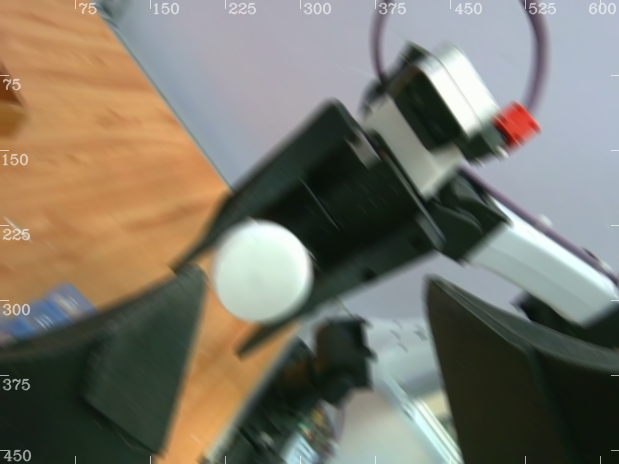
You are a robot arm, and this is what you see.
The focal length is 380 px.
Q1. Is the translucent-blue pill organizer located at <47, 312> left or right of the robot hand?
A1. left

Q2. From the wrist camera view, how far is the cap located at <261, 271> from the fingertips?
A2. roughly 2.7 centimeters

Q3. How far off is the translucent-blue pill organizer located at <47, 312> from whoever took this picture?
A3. roughly 32.3 centimeters

